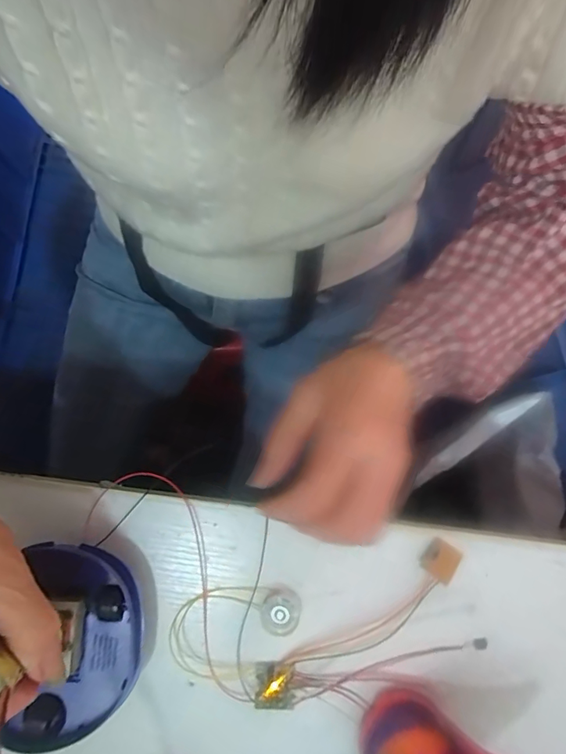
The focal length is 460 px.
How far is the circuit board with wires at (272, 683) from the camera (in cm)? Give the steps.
Endpoints: (274, 662), (274, 709)
Real size ~ 3.1 cm
Apparent size = 709 - 662 = 47 px
Depth = focal length * real size / apparent size = 460 * 3.1 / 47 = 30.3 cm
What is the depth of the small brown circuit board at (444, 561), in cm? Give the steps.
Endpoints: (451, 545), (432, 577)
Real size ~ 2.6 cm
Apparent size = sqrt((451 - 432)**2 + (577 - 545)**2) = 37 px
Depth = focal length * real size / apparent size = 460 * 2.6 / 37 = 32.3 cm
